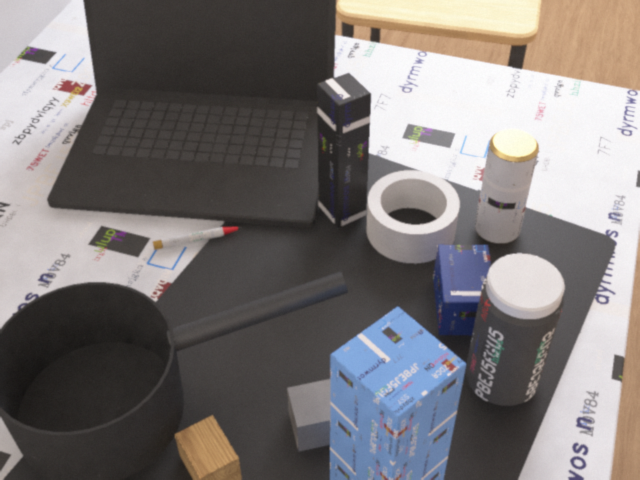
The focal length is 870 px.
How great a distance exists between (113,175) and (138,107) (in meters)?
0.13

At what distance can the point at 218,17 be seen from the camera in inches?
43.80

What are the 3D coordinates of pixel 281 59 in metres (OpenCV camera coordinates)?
(-0.050, -0.235, 1.135)

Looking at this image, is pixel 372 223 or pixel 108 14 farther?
pixel 108 14

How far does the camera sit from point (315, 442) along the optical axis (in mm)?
824

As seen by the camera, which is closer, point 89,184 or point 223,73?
point 89,184

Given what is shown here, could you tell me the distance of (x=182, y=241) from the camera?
100.7 centimetres

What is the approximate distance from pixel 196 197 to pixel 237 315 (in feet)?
0.92

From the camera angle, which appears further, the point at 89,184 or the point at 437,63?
the point at 437,63

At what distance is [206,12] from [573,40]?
1792 millimetres

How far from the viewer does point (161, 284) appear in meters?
0.98

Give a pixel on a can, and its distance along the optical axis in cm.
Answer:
[506,185], 94.0 cm

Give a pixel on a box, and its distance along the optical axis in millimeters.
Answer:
[459,286], 894 millimeters

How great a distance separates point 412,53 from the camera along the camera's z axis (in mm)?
1277

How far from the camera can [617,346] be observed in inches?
35.94

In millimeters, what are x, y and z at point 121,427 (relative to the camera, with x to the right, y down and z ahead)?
(-171, 162, 752)

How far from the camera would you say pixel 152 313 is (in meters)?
0.85

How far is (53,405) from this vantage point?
86.1 centimetres

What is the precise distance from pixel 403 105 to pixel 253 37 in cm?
22.6
